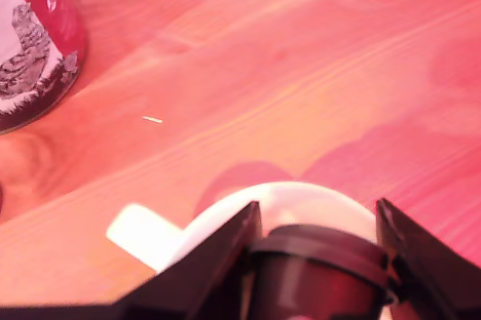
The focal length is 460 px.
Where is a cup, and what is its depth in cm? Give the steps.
Pixel: (321, 281)
Endpoints: (253, 289), (386, 289)
Size in pixels = 386 - 253 = 133 px
Physical size ≈ 2.7 cm
Distance from the camera = focal length * physical size / size in pixels = 460 * 2.7 / 133 = 9.3 cm
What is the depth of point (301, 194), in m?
0.148
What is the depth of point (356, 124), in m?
0.247
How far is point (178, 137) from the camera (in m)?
0.233
